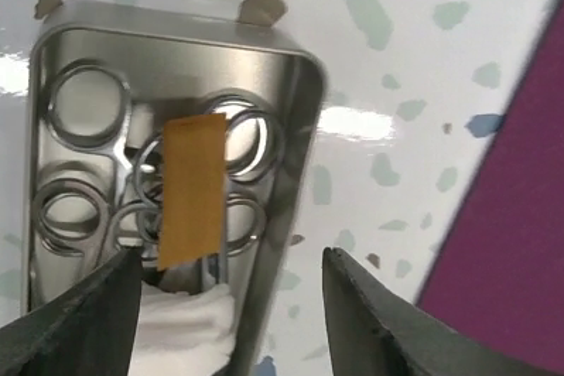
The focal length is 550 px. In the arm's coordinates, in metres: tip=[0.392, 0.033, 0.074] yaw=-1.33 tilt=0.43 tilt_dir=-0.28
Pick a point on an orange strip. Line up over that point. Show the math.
Orange strip: pixel (192, 139)
Spot straight below the gripper: (210, 181)
Gap right in the picture ≈ -0.005 m
Gap up in the picture ≈ 0.016 m
Picture right, in the arm's axes = (cos(yaw), sin(yaw)) = (cos(-1.33), sin(-1.33)) = (0.238, -0.971)
Picture up, in the arm's axes = (-sin(yaw), cos(yaw)) = (0.971, 0.238)
Move = gap right * picture right + gap up * picture up = -0.005 * (0.238, -0.971) + 0.016 * (0.971, 0.238) = (0.014, 0.009) m
New position = tip + move = (0.392, 0.033) + (0.014, 0.009) = (0.406, 0.042) m
Length of the move = sqrt(0.014^2 + 0.009^2) = 0.017 m
Lined up before the move (within 0.02 m)? 0.017 < 0.02, so yes
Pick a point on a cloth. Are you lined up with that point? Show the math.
Cloth: pixel (184, 337)
Spot straight below the gripper: (210, 181)
Gap right in the picture ≈ -0.012 m
Gap up in the picture ≈ -0.064 m
Picture right, in the arm's axes = (cos(yaw), sin(yaw)) = (cos(-1.33), sin(-1.33)) = (0.238, -0.971)
Picture up, in the arm's axes = (-sin(yaw), cos(yaw)) = (0.971, 0.238)
Move = gap right * picture right + gap up * picture up = -0.012 * (0.238, -0.971) + (-0.064) * (0.971, 0.238) = (-0.065, -0.004) m
New position = tip + move = (0.392, 0.033) + (-0.065, -0.004) = (0.327, 0.029) m
Length of the move = sqrt((-0.065)^2 + (-0.004)^2) = 0.065 m
Lined up (within 0.02 m)? 0.065 >= 0.02, so no
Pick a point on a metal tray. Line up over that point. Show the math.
Metal tray: pixel (177, 61)
Spot straight below the gripper: (210, 181)
Gap right in the picture ≈ -0.007 m
Gap up in the picture ≈ 0.035 m
Picture right, in the arm's axes = (cos(yaw), sin(yaw)) = (cos(-1.33), sin(-1.33)) = (0.238, -0.971)
Picture up, in the arm's axes = (-sin(yaw), cos(yaw)) = (0.971, 0.238)
Move = gap right * picture right + gap up * picture up = -0.007 * (0.238, -0.971) + 0.035 * (0.971, 0.238) = (0.032, 0.015) m
New position = tip + move = (0.392, 0.033) + (0.032, 0.015) = (0.424, 0.048) m
Length of the move = sqrt(0.032^2 + 0.015^2) = 0.035 m
Lined up before the move (within 0.02 m)? 0.035 >= 0.02, so no
